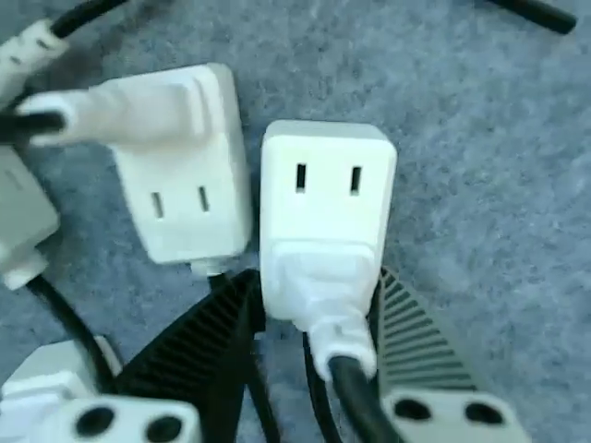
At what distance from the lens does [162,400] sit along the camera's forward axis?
80 mm

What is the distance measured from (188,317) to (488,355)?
9.9 centimetres

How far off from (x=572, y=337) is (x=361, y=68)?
4.22 inches

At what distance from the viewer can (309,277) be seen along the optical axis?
98 mm

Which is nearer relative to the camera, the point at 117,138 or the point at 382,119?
the point at 117,138

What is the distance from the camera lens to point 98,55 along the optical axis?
11.4 cm

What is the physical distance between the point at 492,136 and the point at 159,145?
87 mm

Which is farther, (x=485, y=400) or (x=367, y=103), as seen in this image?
(x=367, y=103)

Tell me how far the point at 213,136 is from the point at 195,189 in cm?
1.5

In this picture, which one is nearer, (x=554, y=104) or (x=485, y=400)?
(x=485, y=400)

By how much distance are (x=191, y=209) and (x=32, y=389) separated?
8.0cm

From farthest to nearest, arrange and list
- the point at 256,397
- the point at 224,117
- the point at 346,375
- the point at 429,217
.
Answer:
1. the point at 256,397
2. the point at 429,217
3. the point at 224,117
4. the point at 346,375

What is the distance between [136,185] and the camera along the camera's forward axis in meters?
0.106

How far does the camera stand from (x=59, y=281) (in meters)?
0.140

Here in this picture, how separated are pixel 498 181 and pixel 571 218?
2.4 cm

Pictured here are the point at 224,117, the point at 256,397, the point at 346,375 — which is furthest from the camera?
the point at 256,397

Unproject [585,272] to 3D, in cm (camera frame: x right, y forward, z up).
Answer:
(8.7, 12.5, -1.5)

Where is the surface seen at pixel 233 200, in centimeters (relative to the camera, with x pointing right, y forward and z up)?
(-1.6, 10.6, 0.6)

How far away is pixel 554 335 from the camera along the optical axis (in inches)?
5.25

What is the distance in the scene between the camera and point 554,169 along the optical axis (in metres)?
0.115

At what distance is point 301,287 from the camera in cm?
9.6

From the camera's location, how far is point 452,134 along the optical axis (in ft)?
0.375

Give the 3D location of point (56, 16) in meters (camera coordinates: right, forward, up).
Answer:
(-0.064, 0.112, 0.056)
